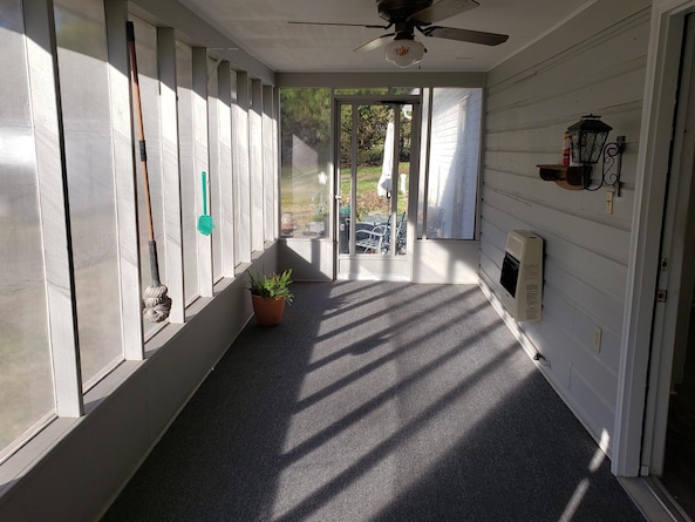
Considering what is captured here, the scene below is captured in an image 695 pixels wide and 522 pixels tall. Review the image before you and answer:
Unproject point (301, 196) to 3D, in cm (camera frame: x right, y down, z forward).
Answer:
(-53, -75, 681)

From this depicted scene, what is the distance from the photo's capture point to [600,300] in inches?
126

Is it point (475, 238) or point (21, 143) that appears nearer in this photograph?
point (21, 143)

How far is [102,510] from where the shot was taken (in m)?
2.47

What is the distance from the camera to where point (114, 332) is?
9.28ft

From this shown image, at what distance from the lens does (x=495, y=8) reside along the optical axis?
3.51 metres

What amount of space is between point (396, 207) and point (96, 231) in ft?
15.1

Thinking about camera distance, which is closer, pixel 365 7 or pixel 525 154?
pixel 365 7

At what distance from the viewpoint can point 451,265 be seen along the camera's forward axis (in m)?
6.80

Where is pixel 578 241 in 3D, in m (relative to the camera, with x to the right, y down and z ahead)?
(1.40, -0.12, 3.55)

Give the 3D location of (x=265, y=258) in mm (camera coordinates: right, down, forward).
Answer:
(-852, -25, 6061)

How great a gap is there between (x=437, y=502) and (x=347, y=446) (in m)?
0.64

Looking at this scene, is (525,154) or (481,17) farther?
(525,154)

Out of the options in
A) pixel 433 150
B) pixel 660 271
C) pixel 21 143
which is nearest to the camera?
pixel 21 143

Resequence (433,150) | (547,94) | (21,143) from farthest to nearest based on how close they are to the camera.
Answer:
(433,150) → (547,94) → (21,143)

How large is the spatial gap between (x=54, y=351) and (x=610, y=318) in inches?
104

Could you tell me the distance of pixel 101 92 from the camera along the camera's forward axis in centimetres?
266

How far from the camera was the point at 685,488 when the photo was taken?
274 cm

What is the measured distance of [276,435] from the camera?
126 inches

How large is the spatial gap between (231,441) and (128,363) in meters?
0.69

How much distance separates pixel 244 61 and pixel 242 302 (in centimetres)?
204

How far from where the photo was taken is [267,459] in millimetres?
2954

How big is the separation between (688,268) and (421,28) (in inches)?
88.6
